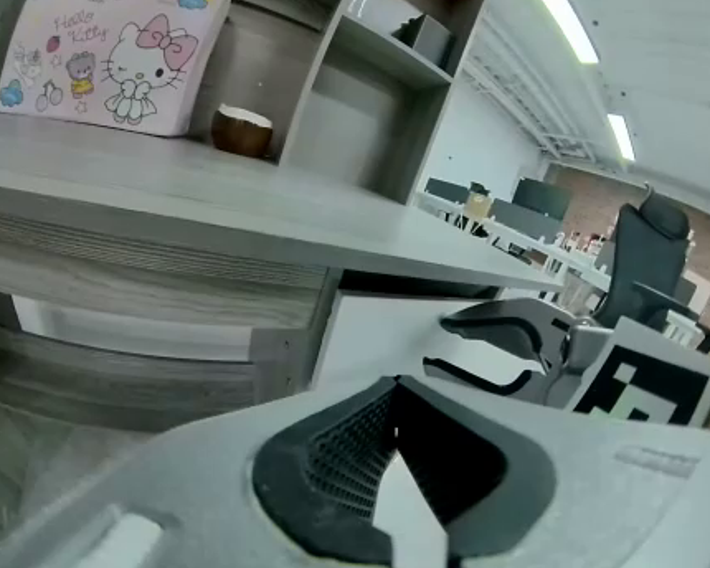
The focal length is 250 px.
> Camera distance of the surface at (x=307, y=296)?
17.9 cm
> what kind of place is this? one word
office
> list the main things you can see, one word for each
desk, shelf, bowl, box, chair, gripper, marker, lights
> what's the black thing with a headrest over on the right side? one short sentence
It's a black office chair.
